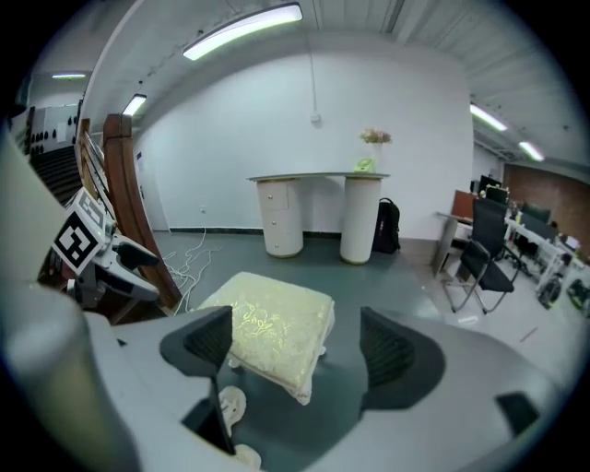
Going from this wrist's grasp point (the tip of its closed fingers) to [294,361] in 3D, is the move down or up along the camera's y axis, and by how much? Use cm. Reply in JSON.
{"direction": "down", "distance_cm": 22.6}

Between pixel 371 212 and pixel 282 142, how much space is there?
1.113m

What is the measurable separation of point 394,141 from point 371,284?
135.1 cm

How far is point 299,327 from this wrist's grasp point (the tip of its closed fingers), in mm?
255

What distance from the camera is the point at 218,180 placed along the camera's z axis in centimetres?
160.5

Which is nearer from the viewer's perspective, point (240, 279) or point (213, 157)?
point (240, 279)

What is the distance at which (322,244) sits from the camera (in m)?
1.495

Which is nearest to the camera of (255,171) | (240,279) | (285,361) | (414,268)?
(285,361)

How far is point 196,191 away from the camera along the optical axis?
1745 mm

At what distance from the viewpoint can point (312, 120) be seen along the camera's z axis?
1.115 metres

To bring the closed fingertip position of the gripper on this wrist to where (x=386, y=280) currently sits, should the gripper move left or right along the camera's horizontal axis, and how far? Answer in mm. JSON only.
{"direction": "right", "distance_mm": 688}

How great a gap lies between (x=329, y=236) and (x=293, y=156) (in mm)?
977

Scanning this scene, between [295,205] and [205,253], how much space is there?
3.851ft

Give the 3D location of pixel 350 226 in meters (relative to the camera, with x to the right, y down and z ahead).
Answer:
(0.424, -0.088, 1.049)

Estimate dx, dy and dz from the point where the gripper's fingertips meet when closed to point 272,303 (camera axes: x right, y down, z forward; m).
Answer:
(-0.059, 0.128, 0.249)

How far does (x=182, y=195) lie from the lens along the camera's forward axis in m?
1.846

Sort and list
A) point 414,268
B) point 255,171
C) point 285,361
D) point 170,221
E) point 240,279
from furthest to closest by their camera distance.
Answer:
point 170,221
point 255,171
point 414,268
point 240,279
point 285,361

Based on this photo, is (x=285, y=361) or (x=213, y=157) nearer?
(x=285, y=361)

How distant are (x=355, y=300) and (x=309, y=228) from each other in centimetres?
99.3

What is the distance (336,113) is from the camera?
105.4 centimetres

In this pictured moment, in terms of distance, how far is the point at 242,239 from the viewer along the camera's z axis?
5.707 ft

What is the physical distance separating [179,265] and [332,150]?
1.997m

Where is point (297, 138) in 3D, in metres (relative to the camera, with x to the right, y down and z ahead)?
(0.006, -1.001, 1.235)

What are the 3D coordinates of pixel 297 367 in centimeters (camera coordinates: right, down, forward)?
(0.1, 28.8, 24.2)

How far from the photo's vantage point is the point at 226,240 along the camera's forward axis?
1.739 meters

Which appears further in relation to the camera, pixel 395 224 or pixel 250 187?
pixel 250 187

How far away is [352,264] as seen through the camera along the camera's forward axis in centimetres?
114.6
